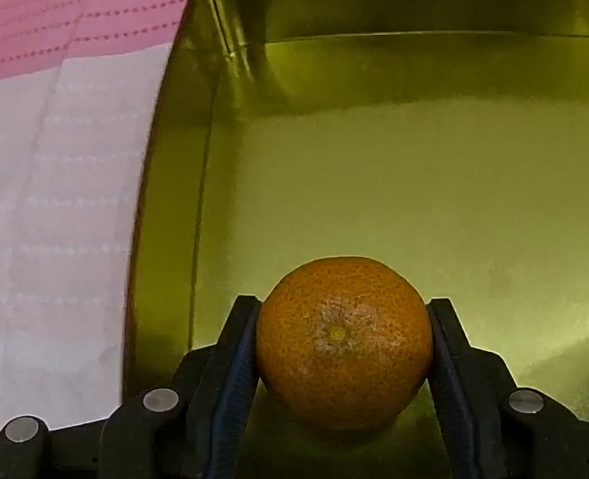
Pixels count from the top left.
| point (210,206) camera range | 16.5 centimeters. |
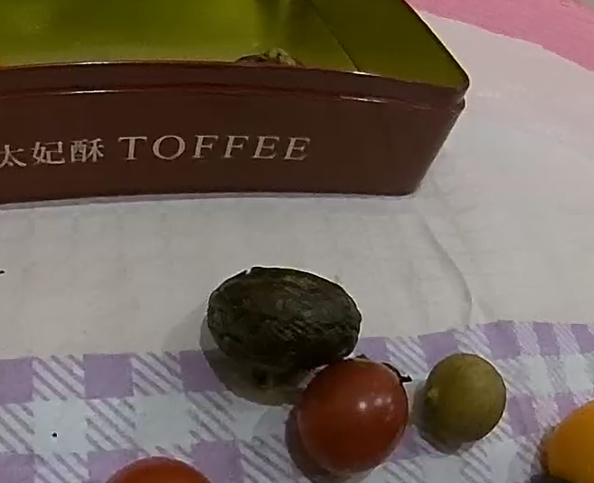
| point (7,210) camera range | 15.8 centimeters. |
